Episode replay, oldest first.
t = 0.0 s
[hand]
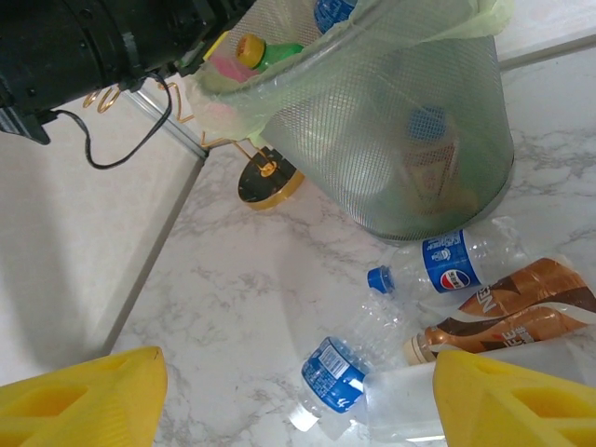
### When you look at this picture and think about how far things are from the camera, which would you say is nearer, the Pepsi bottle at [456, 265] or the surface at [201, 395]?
Pepsi bottle at [456, 265]

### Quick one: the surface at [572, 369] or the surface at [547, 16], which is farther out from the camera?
surface at [547, 16]

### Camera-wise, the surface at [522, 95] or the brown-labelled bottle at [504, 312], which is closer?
brown-labelled bottle at [504, 312]

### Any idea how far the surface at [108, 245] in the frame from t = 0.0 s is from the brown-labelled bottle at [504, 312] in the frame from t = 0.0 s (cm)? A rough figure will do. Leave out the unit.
76

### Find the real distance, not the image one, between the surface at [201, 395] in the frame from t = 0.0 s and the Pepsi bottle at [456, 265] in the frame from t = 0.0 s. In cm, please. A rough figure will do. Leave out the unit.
39

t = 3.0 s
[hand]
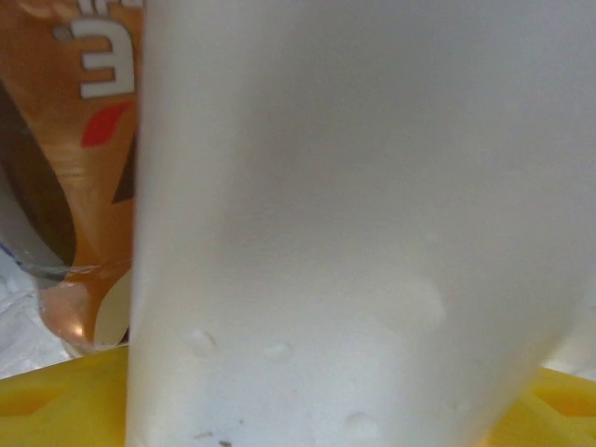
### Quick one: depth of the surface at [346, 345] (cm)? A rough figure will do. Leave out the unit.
6

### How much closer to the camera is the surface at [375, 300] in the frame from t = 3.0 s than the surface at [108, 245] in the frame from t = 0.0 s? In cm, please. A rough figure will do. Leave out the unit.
73

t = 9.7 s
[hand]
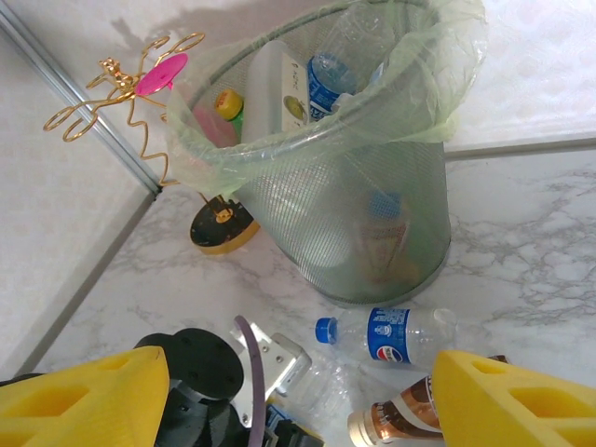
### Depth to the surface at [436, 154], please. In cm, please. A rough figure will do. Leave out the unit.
35

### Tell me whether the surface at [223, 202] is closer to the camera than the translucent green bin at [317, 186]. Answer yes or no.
No

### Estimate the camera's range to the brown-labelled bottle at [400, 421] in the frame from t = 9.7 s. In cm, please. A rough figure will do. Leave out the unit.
34

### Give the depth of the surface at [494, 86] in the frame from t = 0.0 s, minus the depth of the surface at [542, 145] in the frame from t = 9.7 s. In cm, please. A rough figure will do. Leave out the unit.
-21

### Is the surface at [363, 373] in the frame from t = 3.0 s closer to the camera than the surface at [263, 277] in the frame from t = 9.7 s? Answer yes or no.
Yes

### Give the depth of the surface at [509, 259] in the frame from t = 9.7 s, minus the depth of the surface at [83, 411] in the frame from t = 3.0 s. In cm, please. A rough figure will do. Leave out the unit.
37

